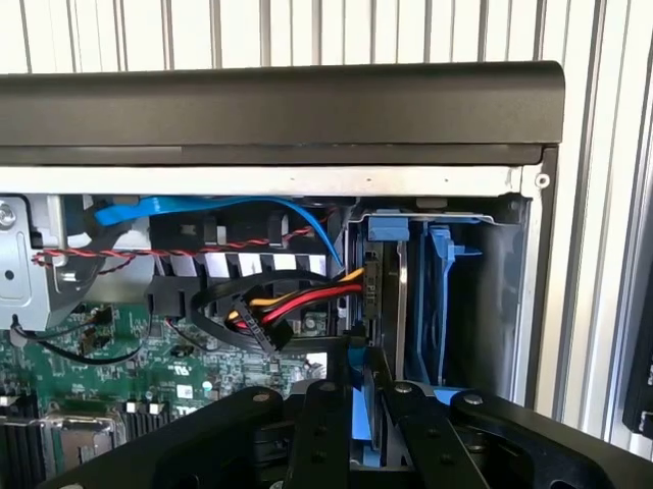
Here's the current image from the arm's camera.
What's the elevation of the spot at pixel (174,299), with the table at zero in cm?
Approx. 9.8 cm.

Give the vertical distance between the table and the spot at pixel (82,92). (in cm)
Approx. 17.4 cm.

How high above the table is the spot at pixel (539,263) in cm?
Approx. 17.3 cm.

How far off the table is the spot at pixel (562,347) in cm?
Approx. 0.0 cm.

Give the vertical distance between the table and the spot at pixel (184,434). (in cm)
Approx. 25.3 cm.

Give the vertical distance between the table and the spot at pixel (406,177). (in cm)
Approx. 17.5 cm.

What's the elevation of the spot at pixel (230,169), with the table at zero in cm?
Approx. 17.4 cm.

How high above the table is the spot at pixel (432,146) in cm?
Approx. 17.5 cm.

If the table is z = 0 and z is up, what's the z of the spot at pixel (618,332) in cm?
Approx. 0.0 cm.

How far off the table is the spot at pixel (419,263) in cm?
Approx. 12.0 cm.

